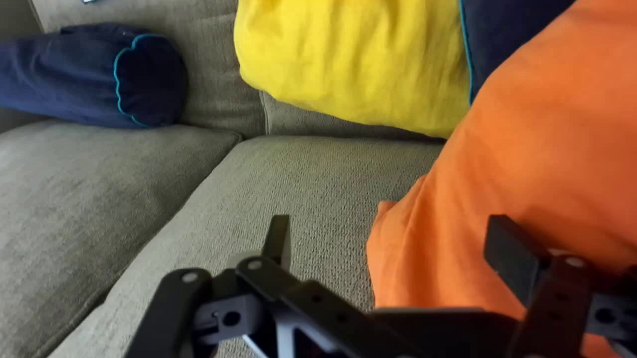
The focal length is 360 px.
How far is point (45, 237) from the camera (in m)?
0.475
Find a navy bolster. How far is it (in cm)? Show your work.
Position in the image: (90, 74)
Edge pixels: (94, 24), (94, 125)
Apparent size = 125 - 24 = 101 px
Physical size ≈ 17.9 cm
Depth = focal length × physical size / apparent size = 360 × 17.9 / 101 = 63.8 cm
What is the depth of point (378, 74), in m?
0.393
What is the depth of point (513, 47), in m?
0.302
